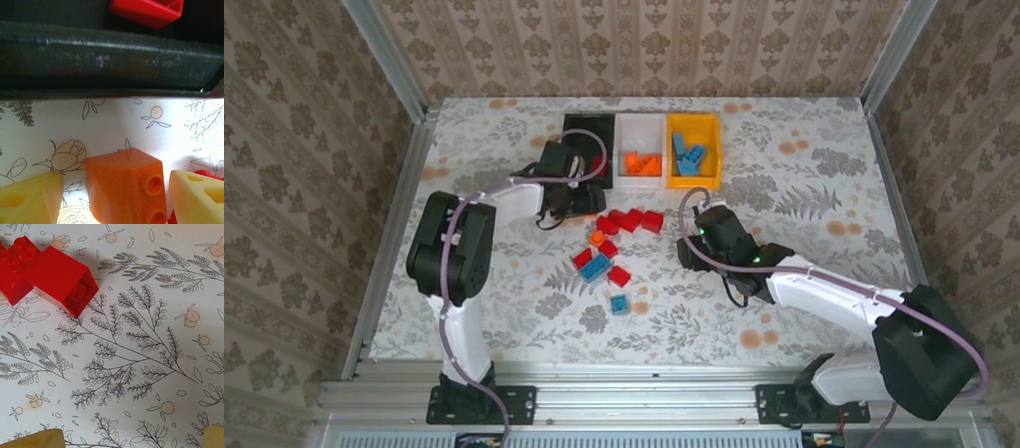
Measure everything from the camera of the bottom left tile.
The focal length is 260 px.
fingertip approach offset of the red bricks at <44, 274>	0.115 m
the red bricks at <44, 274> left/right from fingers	0.062 m left
